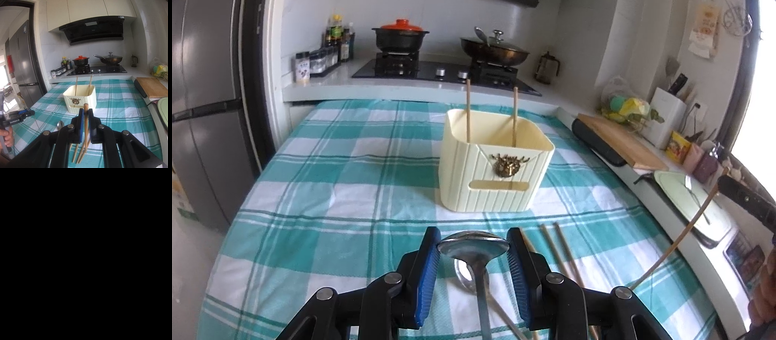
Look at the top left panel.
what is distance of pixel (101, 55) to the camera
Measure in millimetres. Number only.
1237

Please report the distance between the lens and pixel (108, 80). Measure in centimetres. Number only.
76

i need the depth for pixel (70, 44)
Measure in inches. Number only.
48

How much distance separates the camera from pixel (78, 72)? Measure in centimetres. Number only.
104

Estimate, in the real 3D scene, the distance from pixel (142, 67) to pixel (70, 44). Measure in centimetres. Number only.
114

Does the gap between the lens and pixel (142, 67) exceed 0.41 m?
Yes

